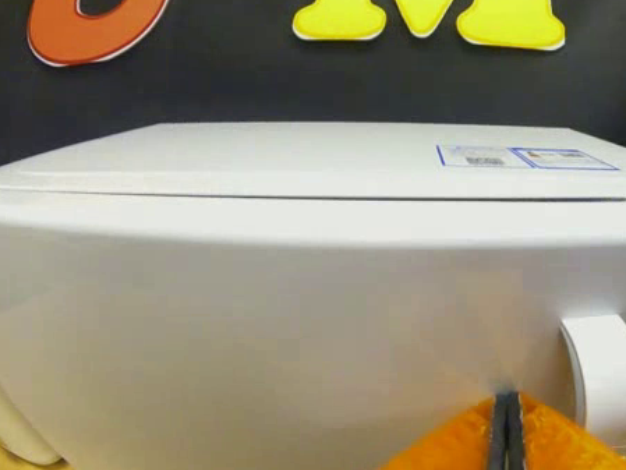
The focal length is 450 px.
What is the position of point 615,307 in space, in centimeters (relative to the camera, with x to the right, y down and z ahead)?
(8.8, 2.7, 11.0)

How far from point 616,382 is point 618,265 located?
0.040m

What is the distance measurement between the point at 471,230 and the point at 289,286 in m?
0.054

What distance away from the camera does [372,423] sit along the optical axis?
14.3cm

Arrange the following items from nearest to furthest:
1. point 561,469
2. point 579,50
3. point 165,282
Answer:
point 561,469 → point 165,282 → point 579,50

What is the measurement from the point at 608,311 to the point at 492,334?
0.037m

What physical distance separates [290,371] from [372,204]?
0.066 metres

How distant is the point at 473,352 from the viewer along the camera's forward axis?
124 millimetres

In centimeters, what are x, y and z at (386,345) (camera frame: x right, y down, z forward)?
(2.0, 3.7, 12.8)

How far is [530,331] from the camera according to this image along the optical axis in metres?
0.117

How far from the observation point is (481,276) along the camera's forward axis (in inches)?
4.48

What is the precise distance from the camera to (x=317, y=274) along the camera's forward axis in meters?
0.123

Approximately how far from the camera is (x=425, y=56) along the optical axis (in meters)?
0.484

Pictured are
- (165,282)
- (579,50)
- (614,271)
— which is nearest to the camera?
(614,271)

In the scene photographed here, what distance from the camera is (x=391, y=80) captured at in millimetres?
500

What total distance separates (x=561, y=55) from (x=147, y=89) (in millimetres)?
531

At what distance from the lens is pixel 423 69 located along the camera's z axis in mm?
490

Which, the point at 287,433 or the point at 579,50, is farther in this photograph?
the point at 579,50

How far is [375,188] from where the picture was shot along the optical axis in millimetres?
139

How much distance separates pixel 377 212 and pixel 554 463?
8.9cm

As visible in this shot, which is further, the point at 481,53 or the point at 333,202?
the point at 481,53

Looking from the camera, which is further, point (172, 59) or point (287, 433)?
point (172, 59)

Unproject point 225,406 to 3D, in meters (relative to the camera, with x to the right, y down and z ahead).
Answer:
(-0.038, 0.069, 0.153)
